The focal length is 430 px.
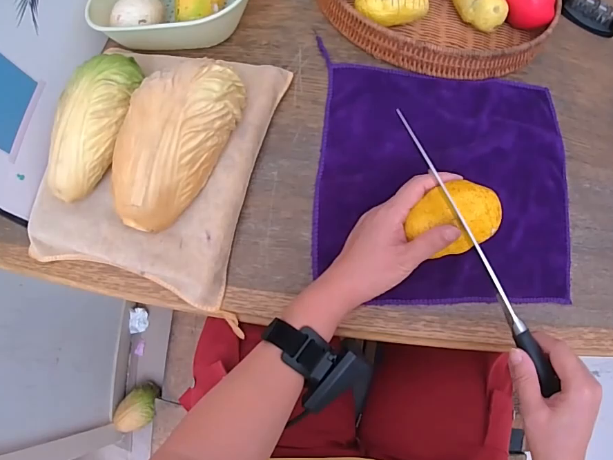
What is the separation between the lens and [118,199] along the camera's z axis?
37.6 cm

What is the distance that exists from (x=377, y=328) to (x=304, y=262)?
9.6cm

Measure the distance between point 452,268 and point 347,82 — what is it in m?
0.240

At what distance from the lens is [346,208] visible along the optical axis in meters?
0.428

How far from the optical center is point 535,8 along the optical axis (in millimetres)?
428

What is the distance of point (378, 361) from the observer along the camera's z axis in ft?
1.713

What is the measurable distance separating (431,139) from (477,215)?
13.1 centimetres

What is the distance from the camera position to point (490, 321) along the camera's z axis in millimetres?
396

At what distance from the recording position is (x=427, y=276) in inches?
15.84

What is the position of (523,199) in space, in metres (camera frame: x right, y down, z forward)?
(0.235, -0.035, 0.420)

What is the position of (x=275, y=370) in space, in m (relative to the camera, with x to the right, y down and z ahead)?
(-0.027, 0.111, 0.327)

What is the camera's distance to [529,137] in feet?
1.423

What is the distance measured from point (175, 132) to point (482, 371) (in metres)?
0.426

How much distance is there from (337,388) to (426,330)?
0.105 metres

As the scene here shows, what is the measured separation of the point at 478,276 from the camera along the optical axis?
0.402 m

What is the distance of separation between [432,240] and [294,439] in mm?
264

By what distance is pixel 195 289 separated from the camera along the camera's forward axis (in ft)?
1.310

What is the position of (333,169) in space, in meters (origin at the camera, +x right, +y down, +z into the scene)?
(0.027, -0.063, 0.440)
